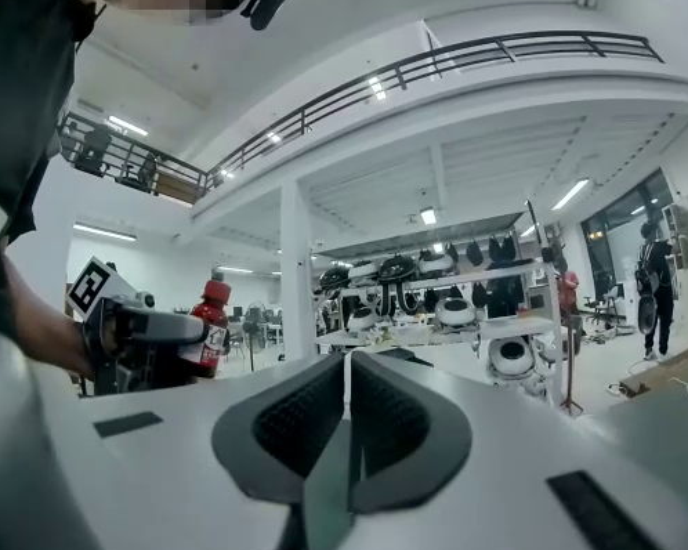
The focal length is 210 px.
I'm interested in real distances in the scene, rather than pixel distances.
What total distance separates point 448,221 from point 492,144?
1429 mm

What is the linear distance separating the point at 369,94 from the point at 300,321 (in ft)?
8.328

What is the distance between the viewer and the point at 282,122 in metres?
2.530

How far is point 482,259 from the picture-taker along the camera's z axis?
5.642ft

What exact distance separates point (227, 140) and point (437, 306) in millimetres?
6334

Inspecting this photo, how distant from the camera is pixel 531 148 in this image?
1734 mm

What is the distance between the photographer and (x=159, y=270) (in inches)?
143.57

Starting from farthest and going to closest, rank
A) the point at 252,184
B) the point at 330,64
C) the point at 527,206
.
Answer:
the point at 330,64
the point at 252,184
the point at 527,206

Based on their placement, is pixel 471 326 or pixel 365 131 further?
pixel 365 131

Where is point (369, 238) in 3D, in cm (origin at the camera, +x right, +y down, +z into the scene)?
(21.1, -30.1, 169.6)

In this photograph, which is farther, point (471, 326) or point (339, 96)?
point (339, 96)

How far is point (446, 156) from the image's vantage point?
6.789 ft

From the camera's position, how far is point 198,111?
3.094 meters

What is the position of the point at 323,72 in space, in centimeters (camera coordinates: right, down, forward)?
(-47.1, -431.0, 332.7)

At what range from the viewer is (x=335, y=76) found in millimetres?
3469

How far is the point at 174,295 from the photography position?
385.4 centimetres

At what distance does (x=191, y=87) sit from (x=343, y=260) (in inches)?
173.66

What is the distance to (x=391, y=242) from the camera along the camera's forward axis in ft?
6.000

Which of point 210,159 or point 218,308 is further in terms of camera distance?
point 210,159

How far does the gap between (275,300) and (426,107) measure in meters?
6.656

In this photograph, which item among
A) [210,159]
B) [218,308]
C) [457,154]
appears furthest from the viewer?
[210,159]

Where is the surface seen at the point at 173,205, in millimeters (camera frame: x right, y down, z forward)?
(-2999, -1155, 2975)

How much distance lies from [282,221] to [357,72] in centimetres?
418.4
